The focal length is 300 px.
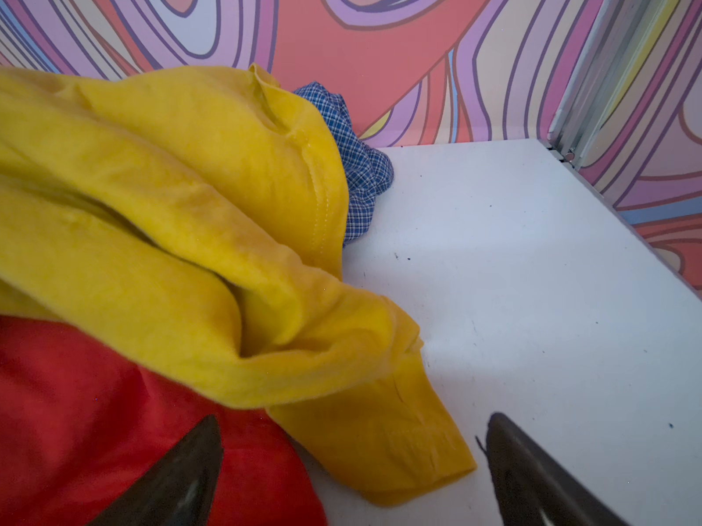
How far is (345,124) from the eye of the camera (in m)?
0.252

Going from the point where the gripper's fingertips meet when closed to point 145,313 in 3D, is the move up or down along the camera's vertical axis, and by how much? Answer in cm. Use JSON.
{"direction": "up", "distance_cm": 3.8}

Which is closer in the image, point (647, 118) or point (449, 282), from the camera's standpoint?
point (449, 282)

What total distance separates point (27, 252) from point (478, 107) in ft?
1.421

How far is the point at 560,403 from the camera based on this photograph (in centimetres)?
16.4

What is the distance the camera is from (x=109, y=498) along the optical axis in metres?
0.107

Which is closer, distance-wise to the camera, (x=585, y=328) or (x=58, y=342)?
(x=58, y=342)

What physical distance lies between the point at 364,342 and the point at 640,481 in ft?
0.501

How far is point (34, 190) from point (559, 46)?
46.9 cm

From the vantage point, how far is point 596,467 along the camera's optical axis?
144mm

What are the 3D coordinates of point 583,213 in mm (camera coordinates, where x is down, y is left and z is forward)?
(-43, -214, 271)

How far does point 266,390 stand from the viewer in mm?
82

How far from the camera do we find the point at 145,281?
8.0 centimetres

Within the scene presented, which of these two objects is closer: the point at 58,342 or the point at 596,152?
the point at 58,342

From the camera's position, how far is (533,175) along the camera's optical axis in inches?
12.40

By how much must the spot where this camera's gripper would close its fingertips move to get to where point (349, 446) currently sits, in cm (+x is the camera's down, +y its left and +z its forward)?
(2.8, -0.1, 3.9)

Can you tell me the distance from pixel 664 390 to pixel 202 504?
0.766 ft

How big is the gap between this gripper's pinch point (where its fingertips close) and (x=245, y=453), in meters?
0.057

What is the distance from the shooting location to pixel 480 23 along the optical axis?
322 millimetres

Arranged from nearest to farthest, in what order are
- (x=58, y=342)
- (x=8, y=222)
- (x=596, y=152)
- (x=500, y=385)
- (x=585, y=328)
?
(x=8, y=222), (x=58, y=342), (x=500, y=385), (x=585, y=328), (x=596, y=152)

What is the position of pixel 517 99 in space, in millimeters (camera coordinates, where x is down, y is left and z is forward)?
(-195, -212, 375)

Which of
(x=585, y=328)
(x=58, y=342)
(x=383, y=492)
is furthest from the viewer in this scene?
(x=585, y=328)

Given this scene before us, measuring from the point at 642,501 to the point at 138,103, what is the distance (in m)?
0.305

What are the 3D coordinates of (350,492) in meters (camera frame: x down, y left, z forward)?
(0.103, 0.000, 0.140)

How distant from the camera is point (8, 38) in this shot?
1.053 ft

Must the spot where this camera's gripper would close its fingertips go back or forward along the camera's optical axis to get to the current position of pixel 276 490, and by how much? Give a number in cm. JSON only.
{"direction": "forward", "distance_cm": 2.8}

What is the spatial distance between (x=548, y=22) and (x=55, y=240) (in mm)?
453
